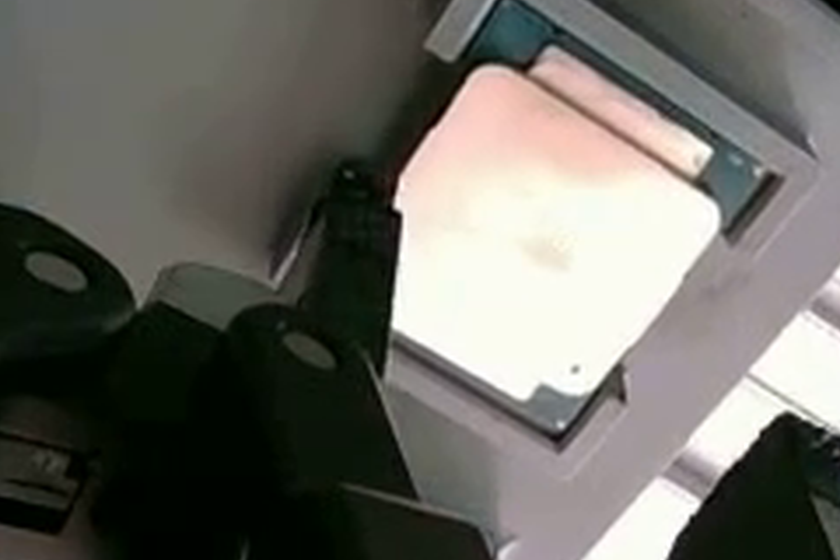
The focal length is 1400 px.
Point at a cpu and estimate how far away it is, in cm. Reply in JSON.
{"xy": [554, 243], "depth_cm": 20.3}
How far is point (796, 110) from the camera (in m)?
0.206
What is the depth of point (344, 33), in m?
0.203
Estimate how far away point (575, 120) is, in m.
0.194
